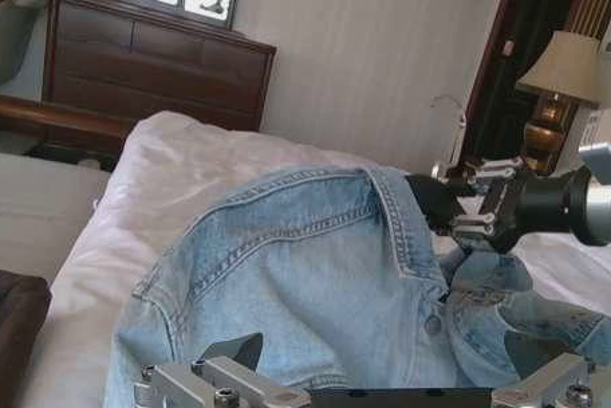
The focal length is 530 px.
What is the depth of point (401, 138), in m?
3.90
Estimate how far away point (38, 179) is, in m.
1.32
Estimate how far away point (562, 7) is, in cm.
358.2
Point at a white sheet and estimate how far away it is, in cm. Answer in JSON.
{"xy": [181, 164], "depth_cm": 112.5}
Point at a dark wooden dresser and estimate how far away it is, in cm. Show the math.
Location: (121, 59)
Opposite edges: (47, 44), (266, 89)
Size in pixels = √((266 - 47)² + (89 - 44)²) = 224 px
Physical size ≈ 114.9 cm
Distance from the camera = focal length × physical size / size in pixels = 530 × 114.9 / 224 = 271.9 cm
